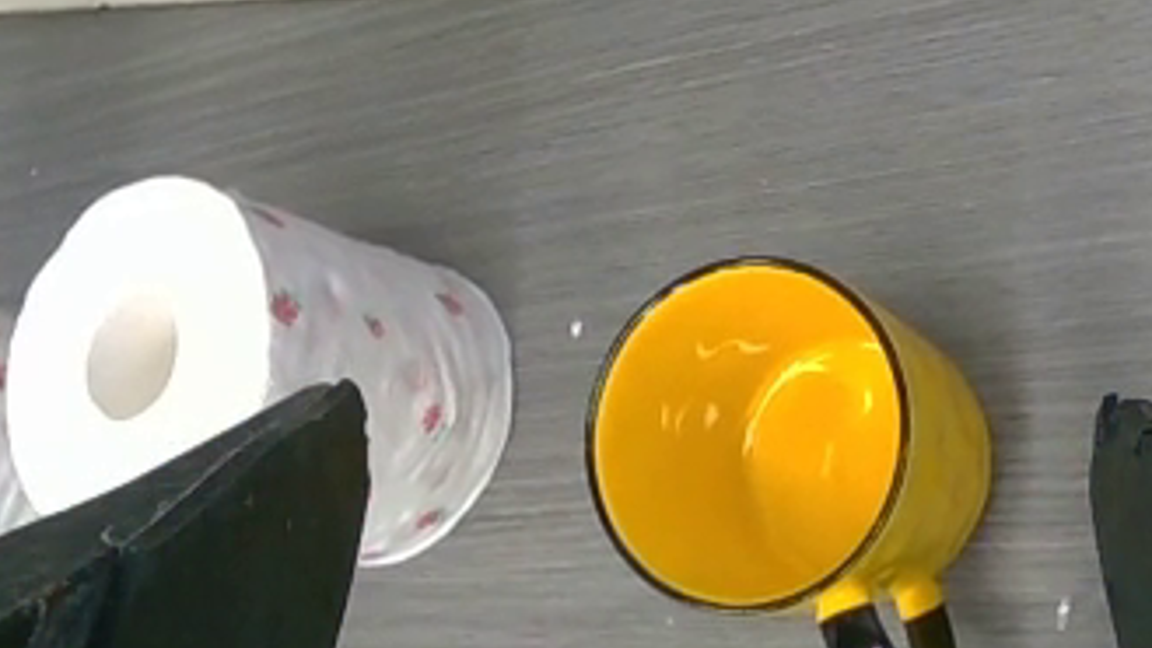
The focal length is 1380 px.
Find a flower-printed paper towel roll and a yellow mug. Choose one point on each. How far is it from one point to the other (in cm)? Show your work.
Flower-printed paper towel roll: at (190, 306), depth ≈ 38.4 cm
Yellow mug: at (789, 450), depth ≈ 40.9 cm
Offset in the image plane ≈ 17.4 cm
Depth offset = 40.9 − 38.4 = 2.5 cm
Total distance = √(offset in the image plane² + depth offset²) = √(17.4² + 2.5²) = 17.6 cm
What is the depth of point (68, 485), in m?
0.392
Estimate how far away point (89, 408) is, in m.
0.395
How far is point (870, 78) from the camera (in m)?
0.438
